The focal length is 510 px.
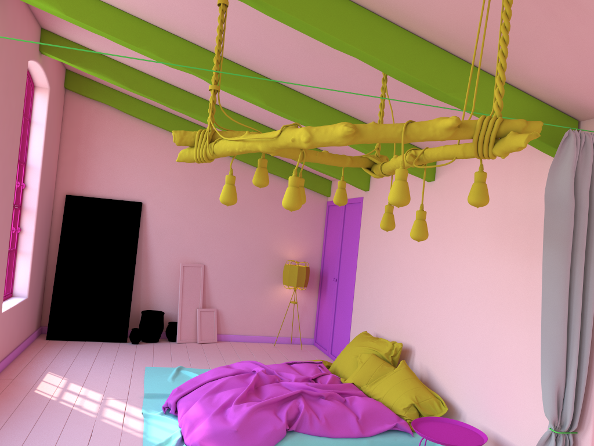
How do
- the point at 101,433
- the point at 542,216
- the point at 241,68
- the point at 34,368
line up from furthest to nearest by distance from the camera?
the point at 34,368, the point at 241,68, the point at 101,433, the point at 542,216

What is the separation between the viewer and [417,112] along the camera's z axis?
4.66 metres

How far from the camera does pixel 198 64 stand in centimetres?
499

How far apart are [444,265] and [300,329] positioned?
14.2 feet

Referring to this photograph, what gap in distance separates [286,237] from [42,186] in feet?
12.9

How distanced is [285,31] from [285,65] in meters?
0.68

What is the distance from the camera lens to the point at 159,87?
6.65m

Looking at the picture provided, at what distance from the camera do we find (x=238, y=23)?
419 centimetres

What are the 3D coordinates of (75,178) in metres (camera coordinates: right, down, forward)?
(-3.50, -0.80, 8.13)

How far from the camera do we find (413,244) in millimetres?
6002

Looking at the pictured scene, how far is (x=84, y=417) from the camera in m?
4.87

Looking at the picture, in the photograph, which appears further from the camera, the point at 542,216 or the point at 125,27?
the point at 125,27

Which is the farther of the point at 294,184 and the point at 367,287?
the point at 367,287

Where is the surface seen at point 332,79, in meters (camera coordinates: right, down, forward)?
(0.32, -1.34, 4.62)

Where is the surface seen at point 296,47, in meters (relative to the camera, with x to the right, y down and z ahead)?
(-0.01, -1.49, 4.24)

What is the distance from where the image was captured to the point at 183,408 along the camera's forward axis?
4957mm

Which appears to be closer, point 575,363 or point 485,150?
point 485,150

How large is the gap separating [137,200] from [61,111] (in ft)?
5.78

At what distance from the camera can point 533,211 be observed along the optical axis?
4.12 m

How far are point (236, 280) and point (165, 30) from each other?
4808mm

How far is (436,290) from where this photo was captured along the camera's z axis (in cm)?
541

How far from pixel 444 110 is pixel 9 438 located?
4568 millimetres

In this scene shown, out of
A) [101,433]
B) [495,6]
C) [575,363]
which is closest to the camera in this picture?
[495,6]
